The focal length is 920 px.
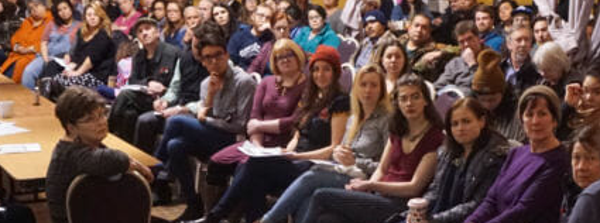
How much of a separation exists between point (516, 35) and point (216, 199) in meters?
2.12

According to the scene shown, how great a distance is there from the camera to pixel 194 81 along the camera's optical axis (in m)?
6.64

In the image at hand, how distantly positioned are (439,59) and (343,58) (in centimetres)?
201

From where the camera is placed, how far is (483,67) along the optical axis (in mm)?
4977

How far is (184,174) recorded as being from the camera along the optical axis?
5860mm

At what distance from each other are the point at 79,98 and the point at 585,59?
3174mm

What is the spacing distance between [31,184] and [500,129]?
2.43 meters

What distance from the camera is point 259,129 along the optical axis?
550cm

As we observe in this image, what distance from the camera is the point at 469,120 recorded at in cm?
384

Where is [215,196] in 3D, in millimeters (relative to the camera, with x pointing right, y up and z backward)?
(-510, -518, -5655)

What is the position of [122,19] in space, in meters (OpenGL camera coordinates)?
(-1.86, 0.97, -9.92)

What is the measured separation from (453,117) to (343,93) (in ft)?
4.77

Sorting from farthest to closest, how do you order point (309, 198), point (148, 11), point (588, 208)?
point (148, 11) → point (309, 198) → point (588, 208)

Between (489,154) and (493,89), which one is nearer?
(489,154)

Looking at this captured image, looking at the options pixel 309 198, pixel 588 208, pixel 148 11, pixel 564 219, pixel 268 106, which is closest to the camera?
pixel 588 208

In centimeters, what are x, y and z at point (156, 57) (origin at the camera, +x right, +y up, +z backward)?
(-108, 41, -713)

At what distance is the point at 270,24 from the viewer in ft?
27.3

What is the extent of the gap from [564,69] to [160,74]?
122 inches

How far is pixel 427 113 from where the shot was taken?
14.1 ft

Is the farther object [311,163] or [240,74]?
[240,74]

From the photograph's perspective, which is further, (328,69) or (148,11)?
(148,11)

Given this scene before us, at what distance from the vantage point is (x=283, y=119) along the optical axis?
5.47m

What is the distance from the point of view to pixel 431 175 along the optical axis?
166 inches
